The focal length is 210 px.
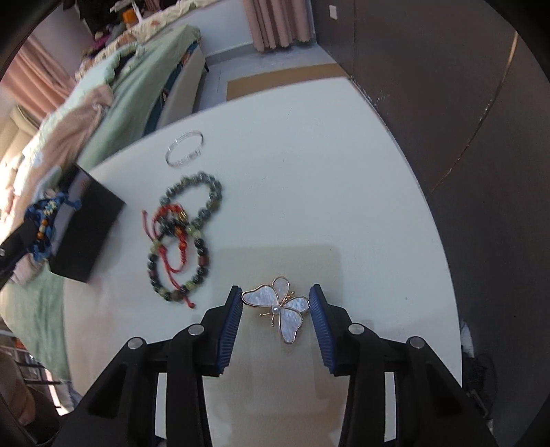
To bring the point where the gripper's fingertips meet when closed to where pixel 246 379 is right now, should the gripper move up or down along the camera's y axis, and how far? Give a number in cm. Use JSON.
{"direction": "down", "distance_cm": 6.4}

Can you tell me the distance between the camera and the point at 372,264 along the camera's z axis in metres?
0.132

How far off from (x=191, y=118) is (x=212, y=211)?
0.159 meters

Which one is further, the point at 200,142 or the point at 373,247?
the point at 200,142

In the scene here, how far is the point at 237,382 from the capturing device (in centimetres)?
12.3

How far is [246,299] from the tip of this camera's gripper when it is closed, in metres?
0.021

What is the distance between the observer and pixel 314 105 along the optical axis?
0.635 ft

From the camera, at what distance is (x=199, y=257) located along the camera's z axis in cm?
15.6

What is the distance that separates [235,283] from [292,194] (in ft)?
0.266

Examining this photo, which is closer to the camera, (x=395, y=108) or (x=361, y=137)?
(x=361, y=137)

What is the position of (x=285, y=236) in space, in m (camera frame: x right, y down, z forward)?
(0.008, 0.000, 0.153)

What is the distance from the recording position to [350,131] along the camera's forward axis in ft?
0.564

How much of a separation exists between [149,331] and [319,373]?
0.142 m

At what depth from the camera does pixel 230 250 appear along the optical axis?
15.9 cm

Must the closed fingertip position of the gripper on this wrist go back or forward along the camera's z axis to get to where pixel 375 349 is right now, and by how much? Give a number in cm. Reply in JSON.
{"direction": "back", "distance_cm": 6.5}

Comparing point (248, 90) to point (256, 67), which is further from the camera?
point (256, 67)

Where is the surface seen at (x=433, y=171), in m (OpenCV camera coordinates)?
(0.494, -0.202, 0.499)

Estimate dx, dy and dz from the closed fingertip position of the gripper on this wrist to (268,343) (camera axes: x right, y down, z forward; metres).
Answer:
(-0.005, 0.036, 0.001)

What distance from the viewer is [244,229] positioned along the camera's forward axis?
0.532 feet

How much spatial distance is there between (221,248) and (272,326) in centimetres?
7.0

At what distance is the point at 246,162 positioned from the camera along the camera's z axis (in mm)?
185

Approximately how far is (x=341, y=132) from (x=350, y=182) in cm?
5.8

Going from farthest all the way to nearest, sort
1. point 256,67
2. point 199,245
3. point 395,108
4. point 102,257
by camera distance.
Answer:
point 256,67 > point 395,108 > point 102,257 > point 199,245

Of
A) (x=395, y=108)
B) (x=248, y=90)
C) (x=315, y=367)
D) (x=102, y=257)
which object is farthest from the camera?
(x=248, y=90)

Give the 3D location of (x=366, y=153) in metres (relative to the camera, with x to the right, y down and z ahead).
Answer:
(0.079, -0.071, 0.161)

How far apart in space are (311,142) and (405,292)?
0.146 meters

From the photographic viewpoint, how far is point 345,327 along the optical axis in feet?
0.267
